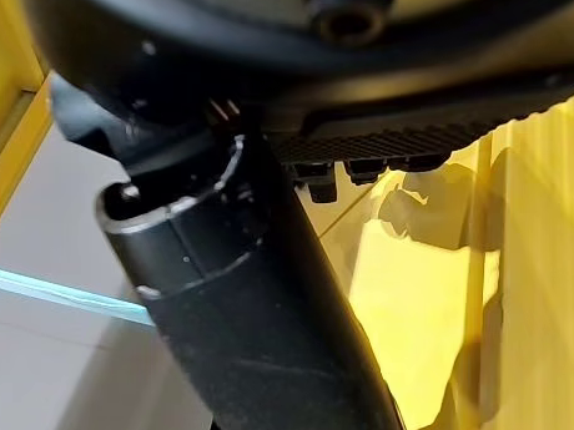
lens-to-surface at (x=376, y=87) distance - 0.057 m
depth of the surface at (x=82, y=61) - 0.055 m
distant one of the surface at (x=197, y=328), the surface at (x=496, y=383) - the surface at (x=496, y=383)
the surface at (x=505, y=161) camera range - 0.127 m
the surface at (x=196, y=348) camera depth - 0.061 m
